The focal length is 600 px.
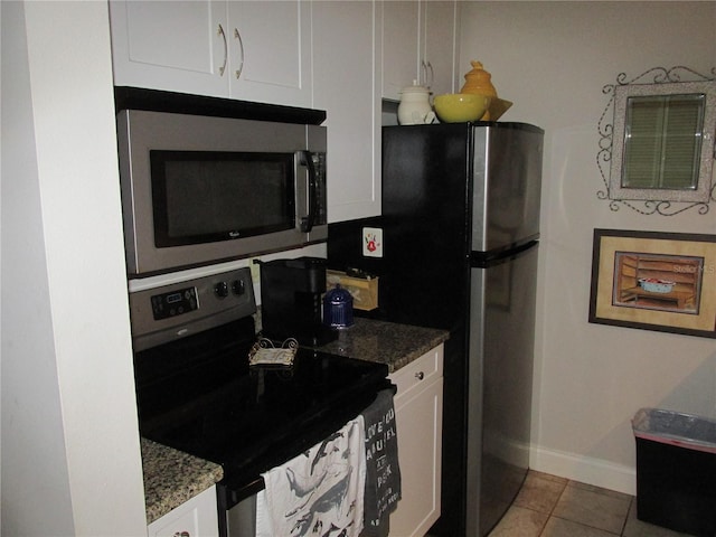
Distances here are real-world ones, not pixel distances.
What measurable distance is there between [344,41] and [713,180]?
5.25ft

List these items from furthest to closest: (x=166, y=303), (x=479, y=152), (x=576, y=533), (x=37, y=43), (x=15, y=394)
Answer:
1. (x=576, y=533)
2. (x=479, y=152)
3. (x=166, y=303)
4. (x=15, y=394)
5. (x=37, y=43)

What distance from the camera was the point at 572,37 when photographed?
2.65 meters

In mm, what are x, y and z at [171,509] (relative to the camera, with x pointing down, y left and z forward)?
(471, 364, 1181)

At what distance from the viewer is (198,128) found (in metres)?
1.43

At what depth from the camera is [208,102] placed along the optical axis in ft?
4.75

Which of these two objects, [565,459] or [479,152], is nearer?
[479,152]

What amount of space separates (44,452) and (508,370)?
1935 millimetres

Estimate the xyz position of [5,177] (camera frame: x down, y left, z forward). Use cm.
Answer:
(-13, 51, 88)

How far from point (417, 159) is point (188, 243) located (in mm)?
1095

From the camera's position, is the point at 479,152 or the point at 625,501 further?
the point at 625,501

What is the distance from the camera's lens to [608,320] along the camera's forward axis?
275 cm

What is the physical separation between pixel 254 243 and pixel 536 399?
193 centimetres

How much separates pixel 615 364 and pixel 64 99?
8.56 feet

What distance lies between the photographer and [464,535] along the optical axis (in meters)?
2.43

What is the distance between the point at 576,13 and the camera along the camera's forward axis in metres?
2.62

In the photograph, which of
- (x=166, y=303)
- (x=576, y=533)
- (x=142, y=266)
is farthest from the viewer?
(x=576, y=533)

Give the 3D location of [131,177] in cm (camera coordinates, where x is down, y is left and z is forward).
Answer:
(-19, 48, 129)

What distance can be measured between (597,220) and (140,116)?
82.5 inches

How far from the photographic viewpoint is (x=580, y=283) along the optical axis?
2.80 metres

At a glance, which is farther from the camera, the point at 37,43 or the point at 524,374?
the point at 524,374

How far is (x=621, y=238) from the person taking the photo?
2662 millimetres

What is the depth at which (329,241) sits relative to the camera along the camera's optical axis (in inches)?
99.4
